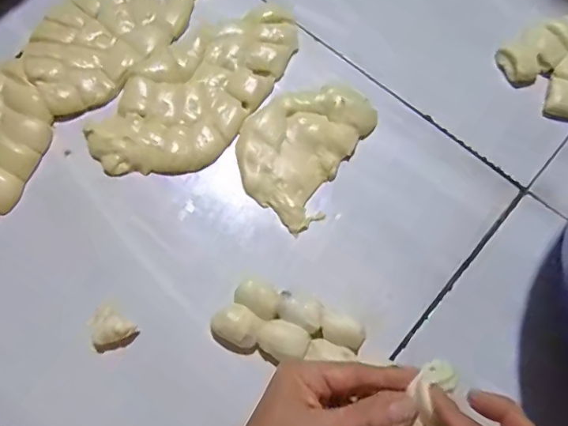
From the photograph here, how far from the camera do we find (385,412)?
292mm

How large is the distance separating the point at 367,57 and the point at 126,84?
0.923 ft

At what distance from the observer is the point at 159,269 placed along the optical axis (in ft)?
1.455

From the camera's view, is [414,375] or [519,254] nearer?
[414,375]

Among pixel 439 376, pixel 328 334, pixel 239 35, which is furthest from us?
pixel 239 35

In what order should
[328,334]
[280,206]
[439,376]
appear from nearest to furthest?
1. [439,376]
2. [328,334]
3. [280,206]

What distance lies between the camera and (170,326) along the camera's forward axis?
434 millimetres

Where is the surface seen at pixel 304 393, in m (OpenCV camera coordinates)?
(0.012, 0.116, 0.301)

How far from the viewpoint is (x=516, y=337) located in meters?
0.429

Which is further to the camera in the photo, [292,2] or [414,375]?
[292,2]

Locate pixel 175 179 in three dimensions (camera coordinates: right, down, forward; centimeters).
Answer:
(-11.1, -3.5, 45.6)

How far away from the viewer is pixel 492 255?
46.4 cm

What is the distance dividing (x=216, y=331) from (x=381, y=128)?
262mm

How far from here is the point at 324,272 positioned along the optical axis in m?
0.447

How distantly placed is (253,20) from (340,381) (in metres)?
0.393

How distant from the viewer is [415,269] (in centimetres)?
44.9

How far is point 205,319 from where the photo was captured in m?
0.434

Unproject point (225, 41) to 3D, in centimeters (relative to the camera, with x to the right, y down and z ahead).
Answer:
(-6.6, -19.1, 50.3)

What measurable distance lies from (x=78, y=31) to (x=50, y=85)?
7.7 centimetres

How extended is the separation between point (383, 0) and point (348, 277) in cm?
33.2

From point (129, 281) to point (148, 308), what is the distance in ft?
0.109

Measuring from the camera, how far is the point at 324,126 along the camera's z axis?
18.79 inches

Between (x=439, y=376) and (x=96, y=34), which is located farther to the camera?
(x=96, y=34)
